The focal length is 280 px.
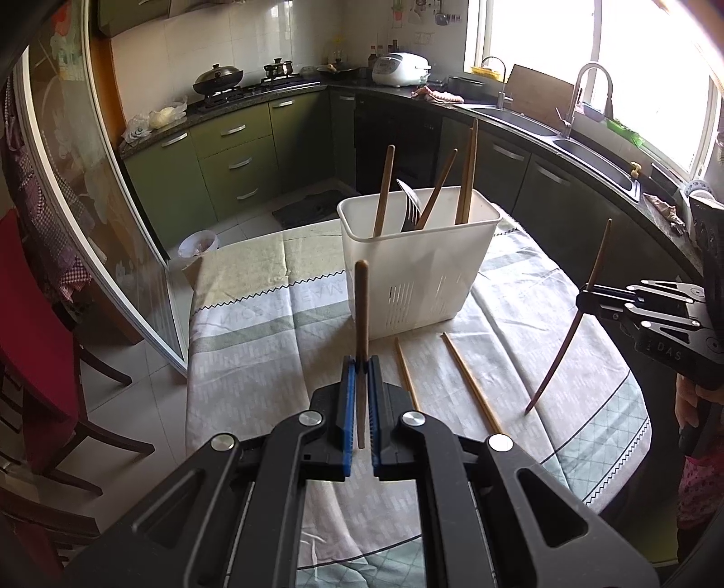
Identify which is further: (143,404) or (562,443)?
(143,404)

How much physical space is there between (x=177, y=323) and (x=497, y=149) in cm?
156.6

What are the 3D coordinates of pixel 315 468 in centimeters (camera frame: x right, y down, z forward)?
(-1.2, 4.7, 6.5)

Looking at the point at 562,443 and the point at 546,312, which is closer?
the point at 562,443

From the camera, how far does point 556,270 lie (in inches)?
15.45

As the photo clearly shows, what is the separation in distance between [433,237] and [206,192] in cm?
160.6

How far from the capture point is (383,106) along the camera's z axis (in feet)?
3.65

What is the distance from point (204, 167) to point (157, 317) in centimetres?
88.8

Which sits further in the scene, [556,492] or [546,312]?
[546,312]

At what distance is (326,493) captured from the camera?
0.21m

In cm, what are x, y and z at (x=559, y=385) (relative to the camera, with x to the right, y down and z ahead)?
(25.1, 11.2, 27.2)

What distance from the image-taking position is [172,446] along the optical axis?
0.80 metres

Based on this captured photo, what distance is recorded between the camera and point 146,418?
859mm

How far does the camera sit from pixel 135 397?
35.92 inches

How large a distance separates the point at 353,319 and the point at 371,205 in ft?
0.47

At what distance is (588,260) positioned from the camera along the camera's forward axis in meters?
0.69

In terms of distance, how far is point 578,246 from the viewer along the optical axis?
27.69 inches

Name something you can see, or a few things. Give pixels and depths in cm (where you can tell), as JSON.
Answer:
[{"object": "light patterned cloth", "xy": [254, 362], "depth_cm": 30.6}, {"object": "sink counter", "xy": [543, 131], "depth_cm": 86.5}, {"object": "white utensil holder", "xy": [421, 276], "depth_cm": 25.1}, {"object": "glass sliding door", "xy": [91, 204]}, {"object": "fork", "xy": [410, 208], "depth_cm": 24.9}, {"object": "brown chopstick", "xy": [361, 299], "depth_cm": 10.7}]
